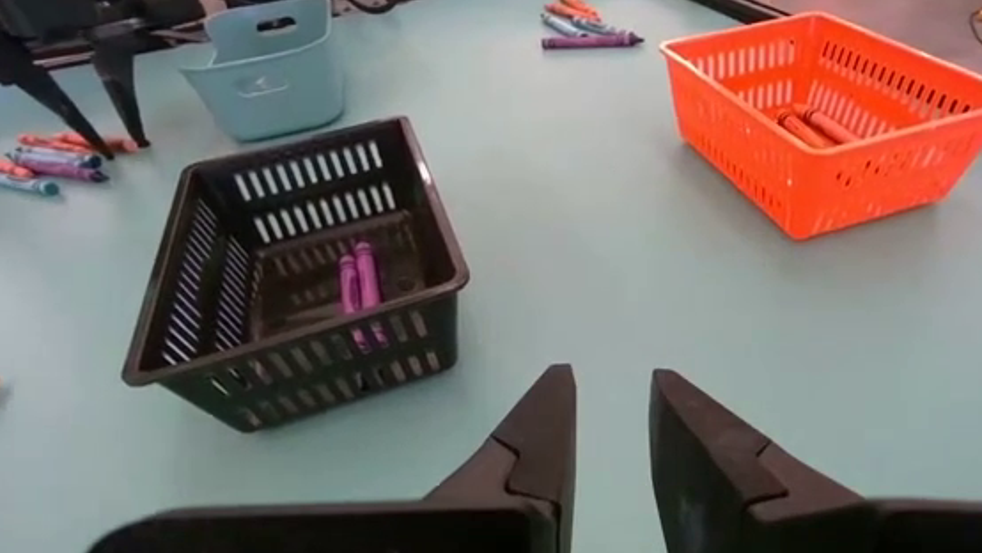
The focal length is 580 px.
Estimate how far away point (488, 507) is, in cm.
3.8
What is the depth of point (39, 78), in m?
0.380
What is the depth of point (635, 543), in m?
0.180
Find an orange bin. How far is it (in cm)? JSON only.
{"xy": [779, 71], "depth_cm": 36.6}
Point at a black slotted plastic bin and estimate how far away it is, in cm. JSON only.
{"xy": [217, 291], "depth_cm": 25.3}
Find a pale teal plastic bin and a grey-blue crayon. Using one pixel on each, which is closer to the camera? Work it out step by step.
Pale teal plastic bin: pixel (266, 84), depth ≈ 39.8 cm
Grey-blue crayon: pixel (555, 22), depth ≈ 54.7 cm
Depths: 39.8 < 54.7
Answer: pale teal plastic bin
